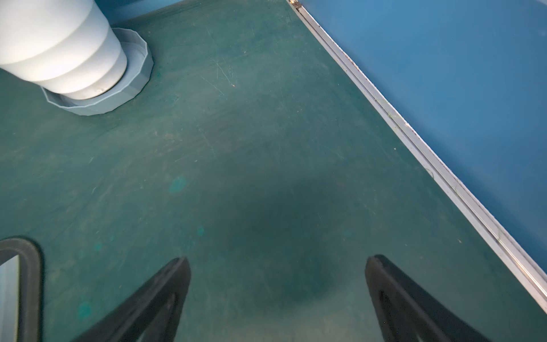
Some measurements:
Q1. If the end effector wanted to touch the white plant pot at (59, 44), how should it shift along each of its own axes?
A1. left by 0.208 m; up by 0.104 m; forward by 0.147 m

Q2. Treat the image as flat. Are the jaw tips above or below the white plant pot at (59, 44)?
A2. below

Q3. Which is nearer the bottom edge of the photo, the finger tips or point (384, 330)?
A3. point (384, 330)

